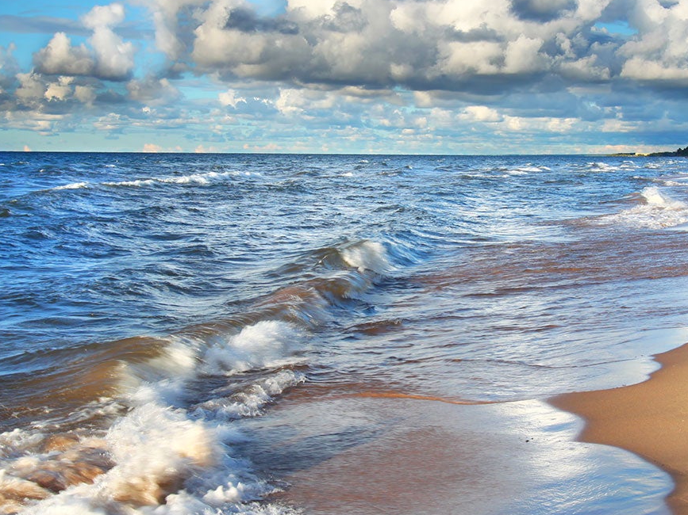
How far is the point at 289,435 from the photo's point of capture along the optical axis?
636 centimetres

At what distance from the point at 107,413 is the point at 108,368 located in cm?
136

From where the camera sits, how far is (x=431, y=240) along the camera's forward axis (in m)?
21.4

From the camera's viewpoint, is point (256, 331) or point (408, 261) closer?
point (256, 331)

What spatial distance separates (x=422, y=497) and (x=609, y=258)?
11769mm

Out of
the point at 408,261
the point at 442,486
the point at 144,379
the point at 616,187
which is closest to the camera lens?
the point at 442,486

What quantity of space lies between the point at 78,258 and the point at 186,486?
44.6ft

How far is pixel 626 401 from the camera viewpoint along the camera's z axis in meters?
6.35

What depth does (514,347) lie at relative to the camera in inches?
340

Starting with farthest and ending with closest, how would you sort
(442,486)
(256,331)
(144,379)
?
1. (256,331)
2. (144,379)
3. (442,486)

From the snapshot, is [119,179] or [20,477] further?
[119,179]

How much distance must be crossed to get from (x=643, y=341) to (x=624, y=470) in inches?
147

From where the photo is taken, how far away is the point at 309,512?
4818 mm

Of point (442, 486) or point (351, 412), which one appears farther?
point (351, 412)

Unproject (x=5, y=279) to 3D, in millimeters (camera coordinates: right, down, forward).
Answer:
(-6454, 450, 15076)

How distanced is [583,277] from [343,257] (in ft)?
17.4

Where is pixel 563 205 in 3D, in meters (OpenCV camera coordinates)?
(10.34, -2.45, 32.86)

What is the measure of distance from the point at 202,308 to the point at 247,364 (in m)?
3.24

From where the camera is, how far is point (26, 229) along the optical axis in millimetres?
22630

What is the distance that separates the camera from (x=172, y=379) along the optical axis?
8267 mm

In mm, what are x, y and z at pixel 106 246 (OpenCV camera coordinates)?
(-6033, -249, 19782)

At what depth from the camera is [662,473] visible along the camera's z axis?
189 inches

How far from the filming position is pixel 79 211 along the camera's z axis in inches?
1109
